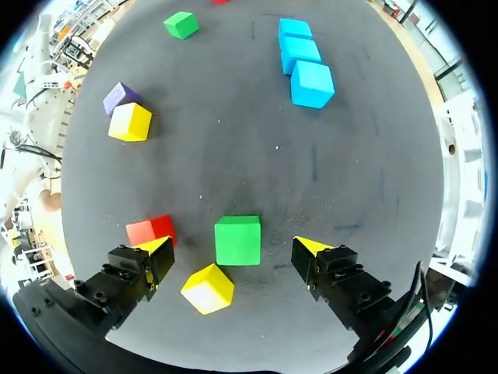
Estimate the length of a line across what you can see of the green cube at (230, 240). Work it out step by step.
Physical span ≈ 3.0 cm
Opposite edges: (214, 240), (261, 240)
Span in the image = 261 - 214 = 47 px
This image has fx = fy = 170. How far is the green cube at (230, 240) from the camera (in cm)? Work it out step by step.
Distance from the camera = focal length · physical span / span in the image = 170 · 3.0 / 47 = 10.9 cm
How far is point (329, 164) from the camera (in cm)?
12.5
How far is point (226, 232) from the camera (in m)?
0.102
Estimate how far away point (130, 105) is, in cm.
11.1
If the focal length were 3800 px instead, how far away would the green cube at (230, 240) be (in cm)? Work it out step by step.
Distance from the camera = focal length · physical span / span in the image = 3800 · 3.0 / 47 = 242.6 cm
